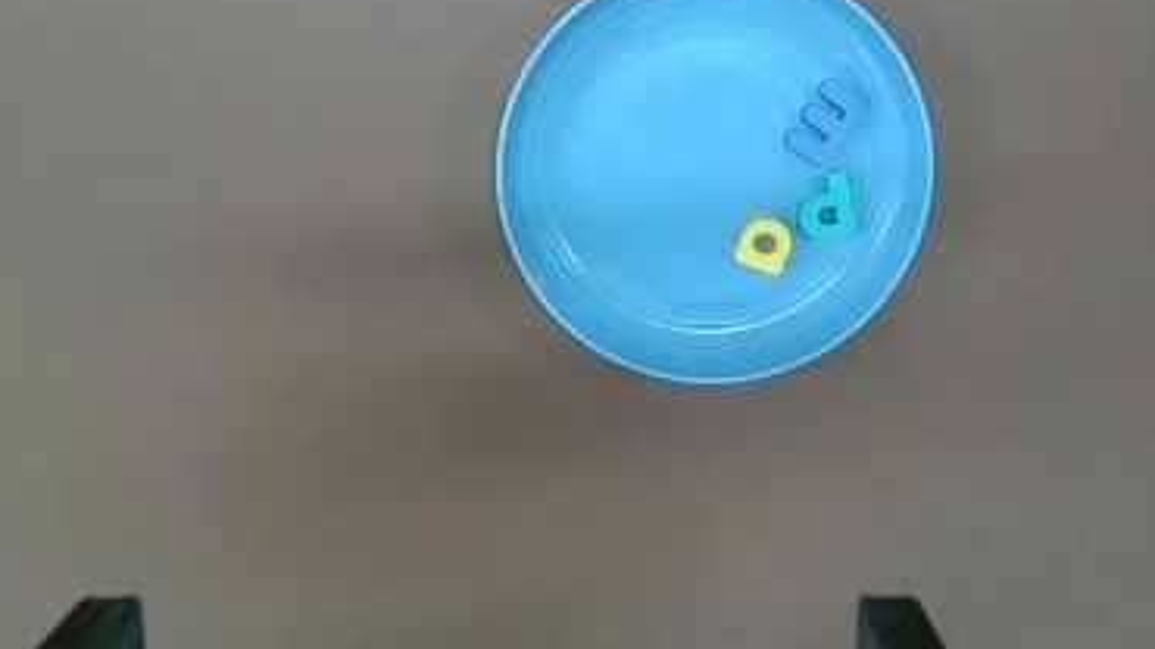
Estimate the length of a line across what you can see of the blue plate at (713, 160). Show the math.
True size ≈ 19.6 cm
Opposite edges: (497, 170), (931, 170)
Apparent size = 931 - 497 = 434 px
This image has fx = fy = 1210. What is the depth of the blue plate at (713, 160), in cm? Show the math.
Depth = focal length × true size / apparent size = 1210 × 19.6 / 434 = 54.6 cm
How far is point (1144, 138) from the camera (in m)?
0.567
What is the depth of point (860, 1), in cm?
55.6
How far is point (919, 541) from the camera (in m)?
0.602
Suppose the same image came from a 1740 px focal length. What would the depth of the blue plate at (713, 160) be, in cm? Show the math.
Depth = focal length × true size / apparent size = 1740 × 19.6 / 434 = 78.6 cm
